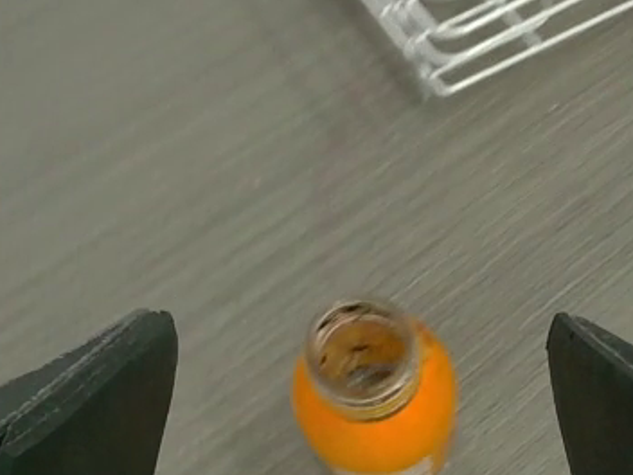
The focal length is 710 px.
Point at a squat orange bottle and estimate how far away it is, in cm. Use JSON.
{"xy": [373, 384], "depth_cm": 23.3}
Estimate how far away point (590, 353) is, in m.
0.125
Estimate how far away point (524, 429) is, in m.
0.324
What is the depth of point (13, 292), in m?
0.377
